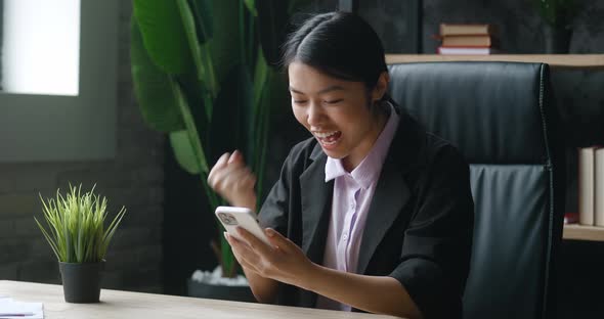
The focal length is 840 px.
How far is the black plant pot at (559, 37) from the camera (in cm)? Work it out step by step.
Edge pixels: (558, 26), (558, 53)
Physical span ~ 8.6 cm
Span in pixels = 53 - 26 = 27 px
Depth = focal length * physical span / span in pixels = 840 * 8.6 / 27 = 267.6 cm
